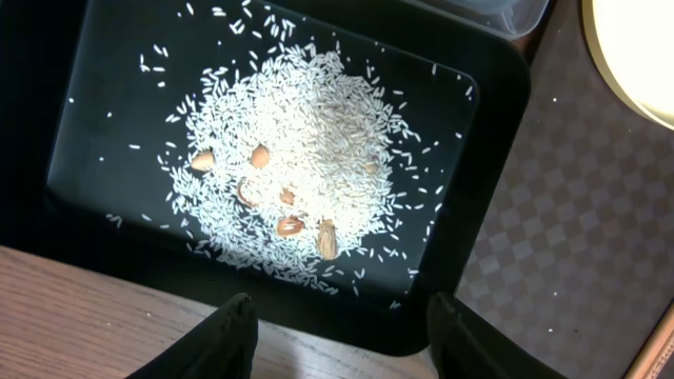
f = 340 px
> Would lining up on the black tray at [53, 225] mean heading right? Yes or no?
no
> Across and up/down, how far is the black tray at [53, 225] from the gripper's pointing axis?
It's 7.0 in left and 1.6 in down in the gripper's frame.
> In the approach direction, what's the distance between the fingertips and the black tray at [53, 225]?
The black tray at [53, 225] is 4.3 in ahead.
